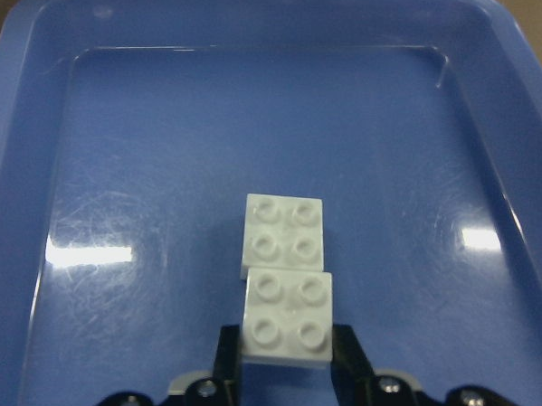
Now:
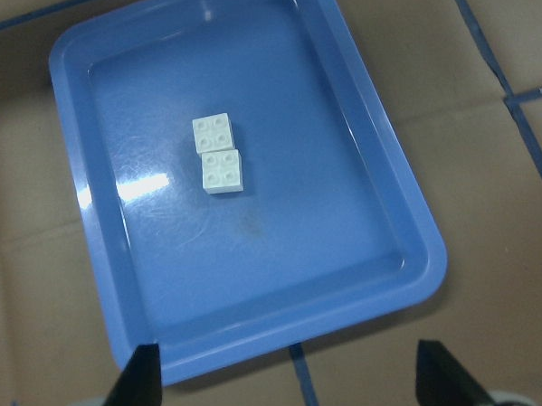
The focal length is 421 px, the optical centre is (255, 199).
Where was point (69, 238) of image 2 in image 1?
out of view
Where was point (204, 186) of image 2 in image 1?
[244, 348]
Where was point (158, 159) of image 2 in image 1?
[151, 251]
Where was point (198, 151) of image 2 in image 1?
[246, 260]
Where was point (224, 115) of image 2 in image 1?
[317, 203]
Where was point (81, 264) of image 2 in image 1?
out of view
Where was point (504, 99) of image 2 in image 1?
out of view
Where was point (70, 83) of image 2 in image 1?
[30, 59]
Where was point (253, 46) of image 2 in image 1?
[374, 105]
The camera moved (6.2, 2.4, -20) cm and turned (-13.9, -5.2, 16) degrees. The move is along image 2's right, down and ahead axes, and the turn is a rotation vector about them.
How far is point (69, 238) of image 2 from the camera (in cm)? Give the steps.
Match in image 1: out of view, so can't triangulate
Depth by eye ≈ 38.0 cm
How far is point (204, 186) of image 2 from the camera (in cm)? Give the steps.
Match in image 1: (244, 348)
Lens distortion: small
With the camera's turn undone = (244, 348) rotated by (13.9, 5.2, -16) degrees = (307, 234)
Parallax in x = 307 - 204 = 103 px
Pixels from centre = 307 - 255 = 52 px
Depth = (focal length × move right - pixels from centre × move ahead) / parallax = (421 × 6.2 - 52 × (-20)) / 103 = (2610.2 - (-1040)) / 103 = 3650.2 / 103 = 35.4 cm
